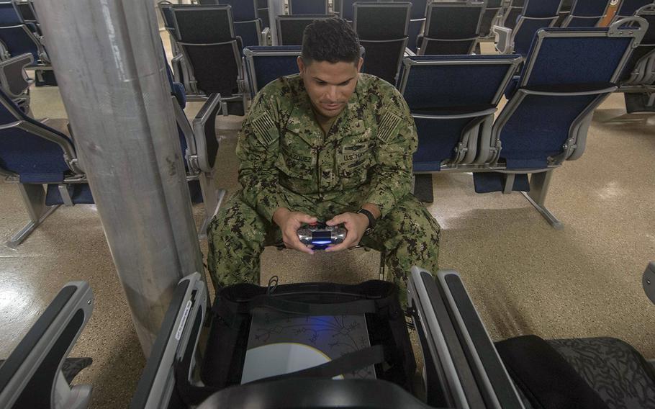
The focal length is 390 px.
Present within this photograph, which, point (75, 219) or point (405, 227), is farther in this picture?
point (75, 219)

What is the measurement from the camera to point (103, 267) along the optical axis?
1868mm

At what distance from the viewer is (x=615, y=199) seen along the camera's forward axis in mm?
2436

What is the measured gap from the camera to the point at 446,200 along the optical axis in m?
2.46

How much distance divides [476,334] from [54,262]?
6.63 ft

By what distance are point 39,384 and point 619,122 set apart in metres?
4.45

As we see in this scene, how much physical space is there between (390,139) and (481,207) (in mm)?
1217

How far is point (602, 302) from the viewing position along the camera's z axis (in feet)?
5.49

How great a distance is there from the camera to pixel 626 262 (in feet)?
6.24

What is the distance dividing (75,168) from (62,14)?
4.63 feet

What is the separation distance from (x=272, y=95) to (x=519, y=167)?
53.7 inches

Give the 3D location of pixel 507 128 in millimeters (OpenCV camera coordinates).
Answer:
(908, -382, 1953)

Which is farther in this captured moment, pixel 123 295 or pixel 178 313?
pixel 123 295

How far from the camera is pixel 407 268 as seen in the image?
1297 millimetres

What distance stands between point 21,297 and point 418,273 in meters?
1.79

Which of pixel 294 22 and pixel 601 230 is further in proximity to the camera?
pixel 294 22

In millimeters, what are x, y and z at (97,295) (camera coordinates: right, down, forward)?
(-1007, 399, 1699)

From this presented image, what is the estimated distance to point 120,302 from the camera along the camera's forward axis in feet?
5.46

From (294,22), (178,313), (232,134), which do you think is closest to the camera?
(178,313)

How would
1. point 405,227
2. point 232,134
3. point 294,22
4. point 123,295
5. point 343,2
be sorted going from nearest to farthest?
1. point 405,227
2. point 123,295
3. point 294,22
4. point 232,134
5. point 343,2

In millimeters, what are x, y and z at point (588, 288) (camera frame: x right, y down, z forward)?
(1177, 378, 1750)

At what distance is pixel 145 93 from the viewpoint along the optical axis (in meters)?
0.81

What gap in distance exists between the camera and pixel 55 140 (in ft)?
5.73
